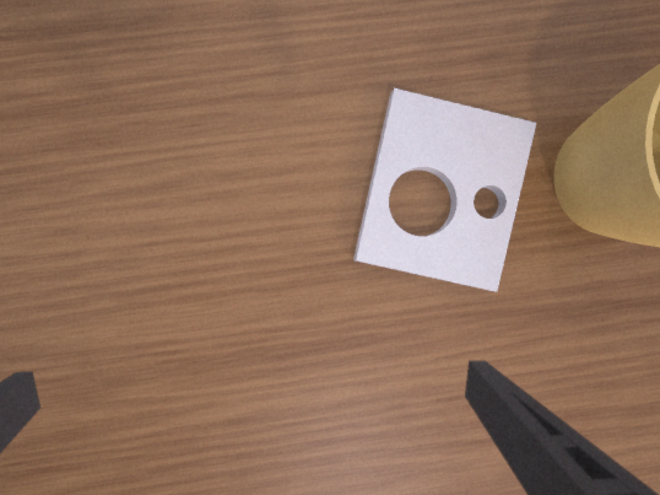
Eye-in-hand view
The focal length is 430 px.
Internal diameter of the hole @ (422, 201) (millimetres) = 46
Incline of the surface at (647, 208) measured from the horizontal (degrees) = 87
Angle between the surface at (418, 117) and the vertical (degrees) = 90
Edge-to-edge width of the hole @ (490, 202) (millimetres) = 22
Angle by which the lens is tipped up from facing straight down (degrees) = 6
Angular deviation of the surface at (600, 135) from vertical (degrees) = 8
